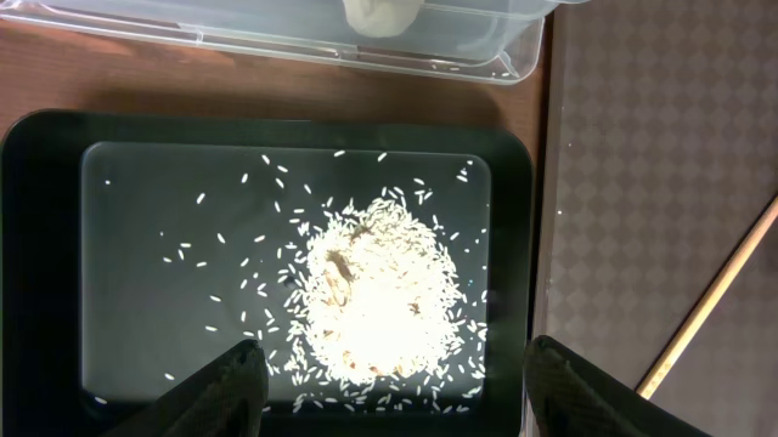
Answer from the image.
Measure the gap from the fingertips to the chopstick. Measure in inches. ~10.3 inches
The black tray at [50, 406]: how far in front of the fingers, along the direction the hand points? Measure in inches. ~3.1 inches
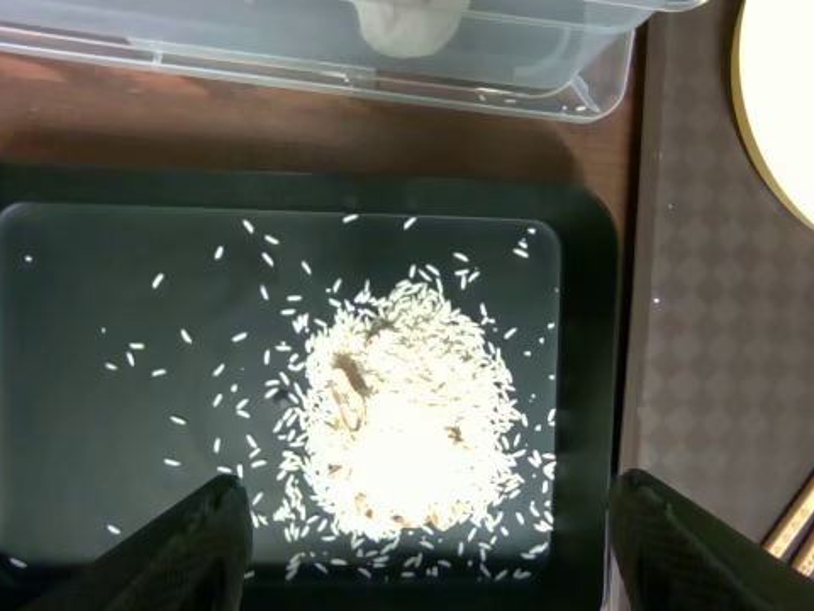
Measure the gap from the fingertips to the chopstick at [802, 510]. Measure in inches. ~9.9 inches
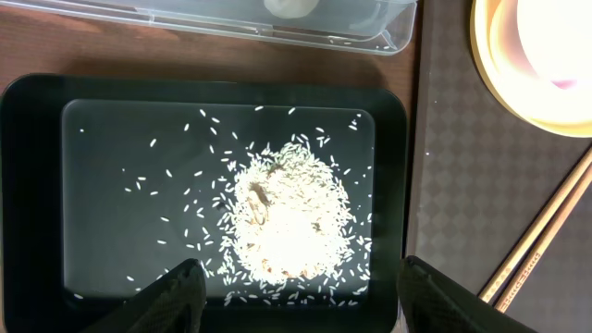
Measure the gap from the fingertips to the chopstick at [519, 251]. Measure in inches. ~10.0 inches
